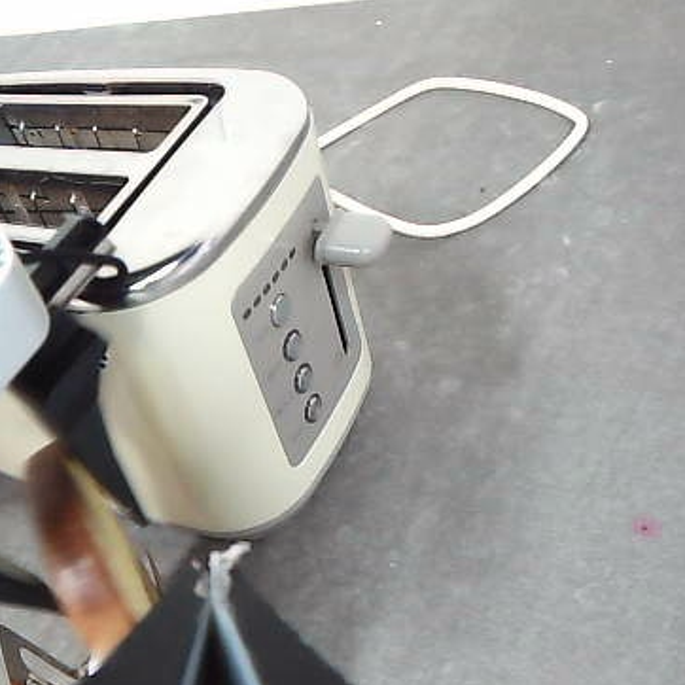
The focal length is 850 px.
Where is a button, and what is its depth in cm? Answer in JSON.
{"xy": [281, 307], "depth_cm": 35.5}
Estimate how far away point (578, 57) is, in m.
0.632
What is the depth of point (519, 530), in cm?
39.7
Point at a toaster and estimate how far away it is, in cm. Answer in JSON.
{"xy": [235, 379], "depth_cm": 34.7}
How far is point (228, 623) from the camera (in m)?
0.108
